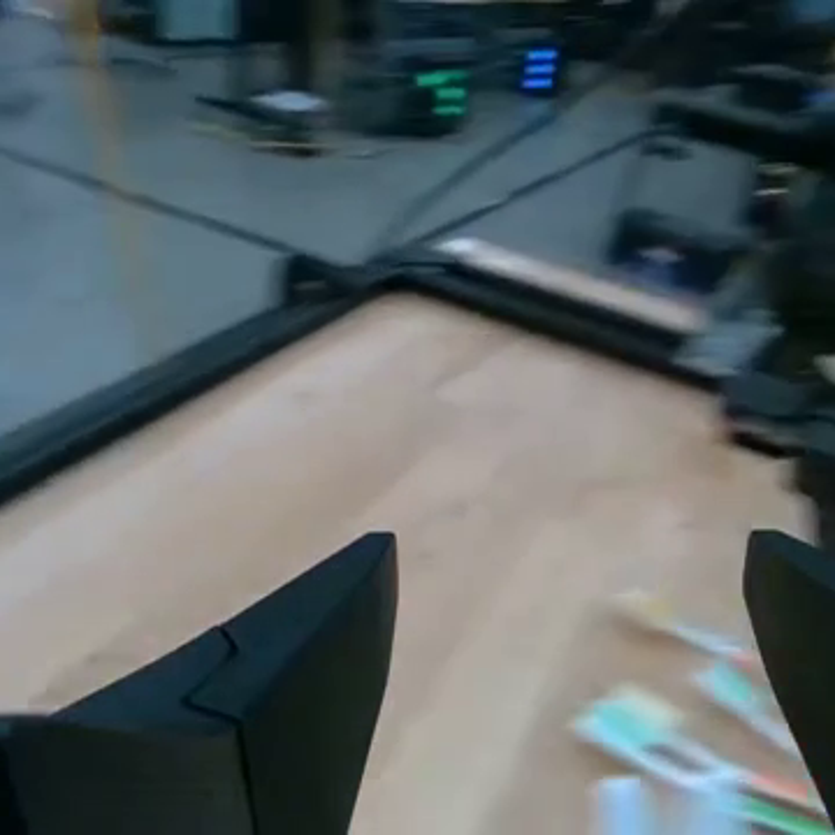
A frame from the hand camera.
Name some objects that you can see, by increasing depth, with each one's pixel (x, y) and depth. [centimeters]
teal and white tool: [629, 724]; 33.6 cm
teal and white tool: [729, 690]; 36.5 cm

